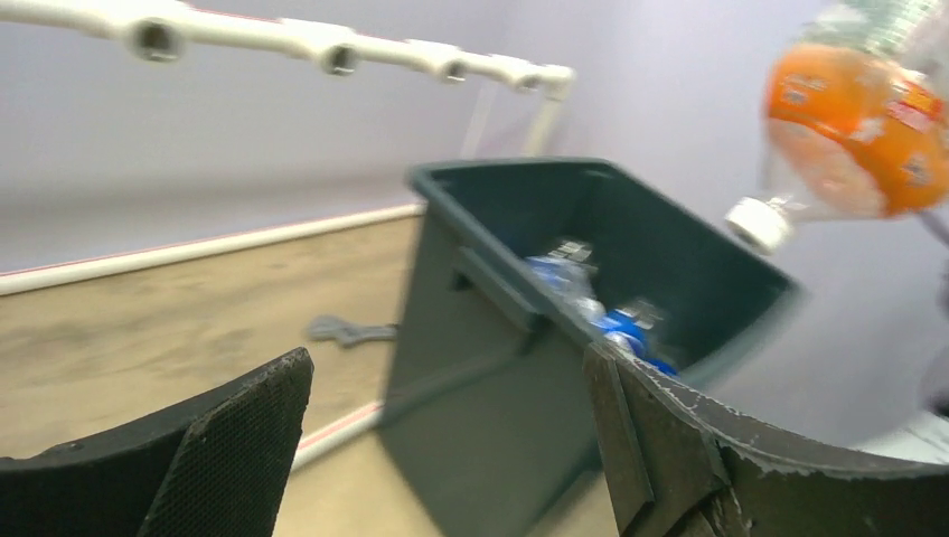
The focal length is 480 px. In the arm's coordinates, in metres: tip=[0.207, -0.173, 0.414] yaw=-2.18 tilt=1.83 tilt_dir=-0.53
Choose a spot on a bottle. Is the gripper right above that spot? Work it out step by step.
Bottle: pixel (855, 167)
Spot straight below the gripper: below the image
Gap right in the image ≈ 0.179 m
Gap up in the image ≈ 0.115 m
Image right, in the arm's axes = (cos(yaw), sin(yaw)) = (cos(-2.18), sin(-2.18)) = (-0.572, -0.820)
Image up, in the arm's axes = (-sin(yaw), cos(yaw)) = (0.820, -0.572)
Move = gap right × image right + gap up × image up = 0.179 × (-0.572, -0.820) + 0.115 × (0.820, -0.572) = (-0.008, -0.213) m
Target = tip + move = (0.207, -0.173) + (-0.008, -0.213) = (0.199, -0.386) m
Length of the move = √((-0.008)² + (-0.213)²) = 0.213 m
Lined up (within 0.02 m)? 0.213 ≥ 0.02, so no
